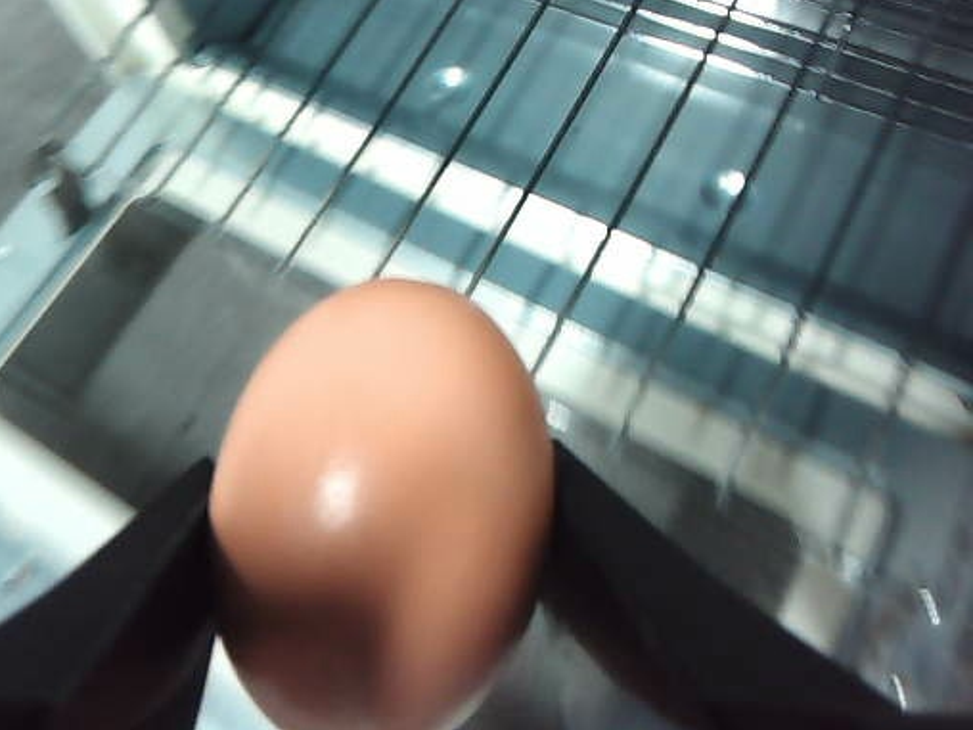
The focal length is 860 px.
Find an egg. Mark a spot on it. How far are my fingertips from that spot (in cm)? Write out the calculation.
Where the fingertips would meet: at (382, 476), depth ~ 12.3 cm
Egg: at (384, 481), depth ~ 9.1 cm
Forward = object depth - fingertip depth = 9.1 - 12.3 = -3.2 cm
Right of the fingertips ~ 0.0 cm
Down from the fingertips ~ -0.7 cm
Straight-line distance = sqrt(forward**2 + right**2 + down**2) = sqrt((-3.2)**2 + 0.0**2 + (-0.7)**2) = 3.3 cm
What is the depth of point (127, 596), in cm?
8.2
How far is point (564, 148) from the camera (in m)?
0.28
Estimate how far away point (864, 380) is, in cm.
23.4
